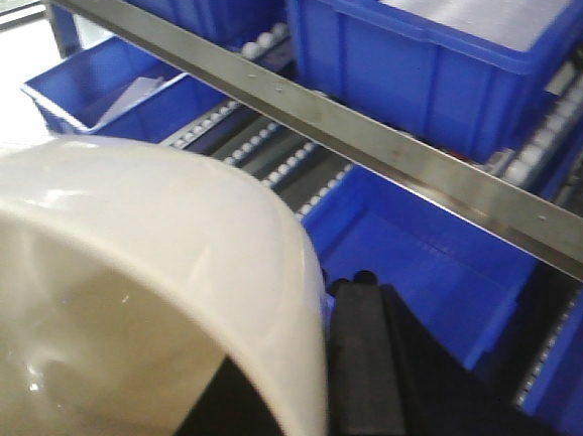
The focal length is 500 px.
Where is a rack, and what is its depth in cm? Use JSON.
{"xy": [575, 245], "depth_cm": 57.4}
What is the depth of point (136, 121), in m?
1.37
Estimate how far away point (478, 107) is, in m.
0.60
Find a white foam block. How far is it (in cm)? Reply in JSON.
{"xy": [498, 6], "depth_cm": 72.2}
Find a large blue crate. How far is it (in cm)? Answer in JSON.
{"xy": [460, 277], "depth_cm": 113.2}
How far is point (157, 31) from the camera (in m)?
0.86
